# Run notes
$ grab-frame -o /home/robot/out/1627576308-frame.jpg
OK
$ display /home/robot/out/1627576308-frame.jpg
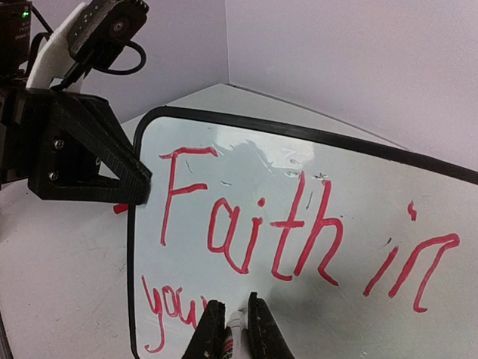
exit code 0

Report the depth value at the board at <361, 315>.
105 millimeters

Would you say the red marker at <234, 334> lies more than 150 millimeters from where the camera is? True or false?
False

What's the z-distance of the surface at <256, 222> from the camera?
119 millimeters

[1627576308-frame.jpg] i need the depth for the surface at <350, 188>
102 millimeters

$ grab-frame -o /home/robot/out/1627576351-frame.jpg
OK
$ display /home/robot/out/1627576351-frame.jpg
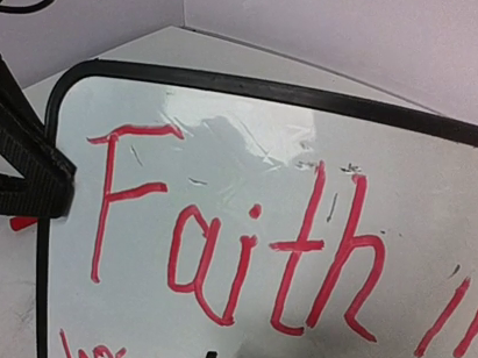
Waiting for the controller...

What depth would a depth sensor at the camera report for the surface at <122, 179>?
123 millimeters

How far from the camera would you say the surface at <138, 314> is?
128 millimeters

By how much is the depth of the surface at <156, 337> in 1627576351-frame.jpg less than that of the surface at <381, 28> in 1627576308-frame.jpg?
274 millimeters

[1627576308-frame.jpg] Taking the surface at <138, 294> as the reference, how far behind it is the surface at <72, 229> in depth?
173 millimeters

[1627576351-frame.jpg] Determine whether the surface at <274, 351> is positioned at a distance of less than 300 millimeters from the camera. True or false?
True

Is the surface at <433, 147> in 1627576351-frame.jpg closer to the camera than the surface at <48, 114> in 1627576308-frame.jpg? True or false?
True

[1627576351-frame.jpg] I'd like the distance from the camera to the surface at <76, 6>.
568 millimeters

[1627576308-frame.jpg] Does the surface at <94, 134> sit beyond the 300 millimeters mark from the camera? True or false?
False

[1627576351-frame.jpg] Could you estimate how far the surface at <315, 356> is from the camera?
113 millimeters

